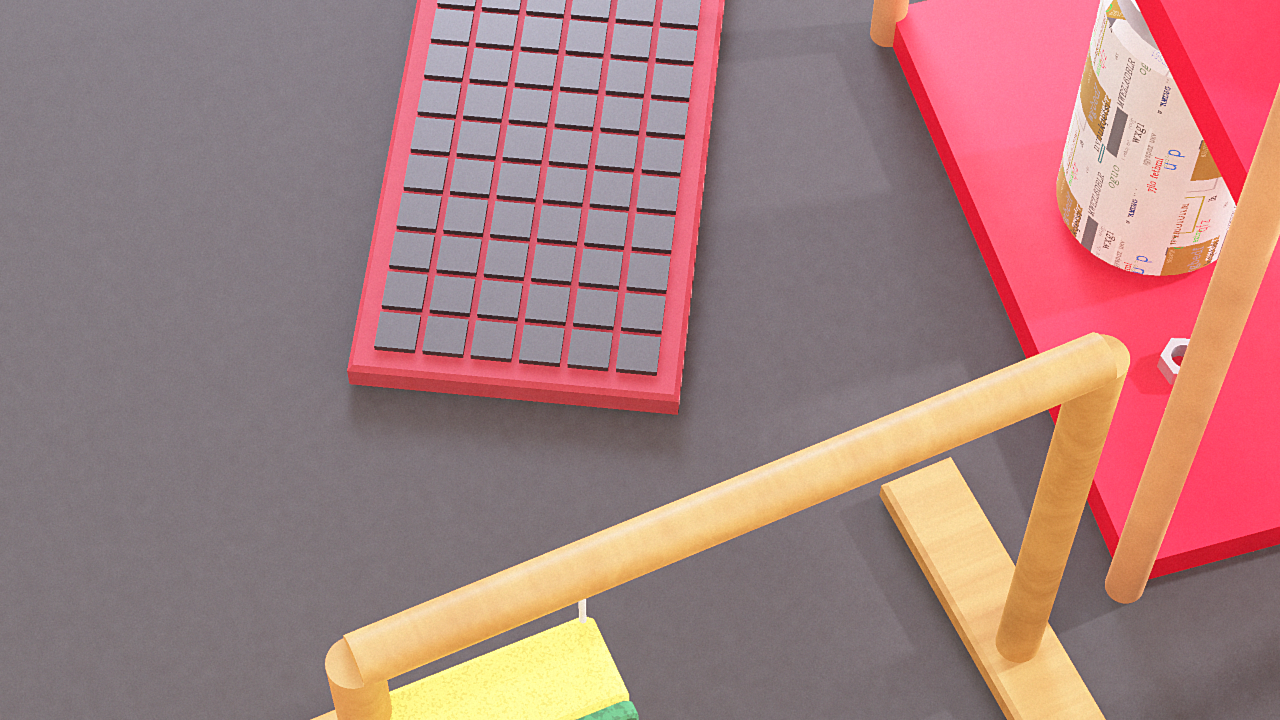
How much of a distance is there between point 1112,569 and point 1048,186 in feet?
0.568

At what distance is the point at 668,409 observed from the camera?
1028 millimetres

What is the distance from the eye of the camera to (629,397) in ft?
3.358

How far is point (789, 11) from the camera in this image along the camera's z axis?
1.137m

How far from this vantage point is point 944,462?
1009 mm

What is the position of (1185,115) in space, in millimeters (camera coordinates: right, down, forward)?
(197, -88, 951)

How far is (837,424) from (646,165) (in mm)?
135

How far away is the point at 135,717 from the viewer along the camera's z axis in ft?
3.171

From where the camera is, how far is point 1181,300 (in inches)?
41.01

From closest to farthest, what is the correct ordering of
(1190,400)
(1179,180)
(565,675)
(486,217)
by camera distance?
(565,675)
(1190,400)
(1179,180)
(486,217)

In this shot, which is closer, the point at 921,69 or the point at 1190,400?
the point at 1190,400

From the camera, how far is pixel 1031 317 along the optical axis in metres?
1.037

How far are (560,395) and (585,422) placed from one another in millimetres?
15

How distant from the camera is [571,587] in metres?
0.750

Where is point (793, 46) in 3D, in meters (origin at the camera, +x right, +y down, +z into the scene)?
(0.066, -0.134, 1.127)

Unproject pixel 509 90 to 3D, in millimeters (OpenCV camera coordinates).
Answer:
(-54, -112, 1097)

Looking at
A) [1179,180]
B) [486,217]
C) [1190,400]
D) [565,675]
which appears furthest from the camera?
[486,217]

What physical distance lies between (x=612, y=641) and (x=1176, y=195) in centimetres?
27.0

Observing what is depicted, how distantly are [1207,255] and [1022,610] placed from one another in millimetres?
189

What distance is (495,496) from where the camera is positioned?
1.014 meters

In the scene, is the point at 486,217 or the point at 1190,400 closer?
the point at 1190,400

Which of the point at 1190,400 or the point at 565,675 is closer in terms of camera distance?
the point at 565,675

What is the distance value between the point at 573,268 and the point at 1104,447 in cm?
22.0
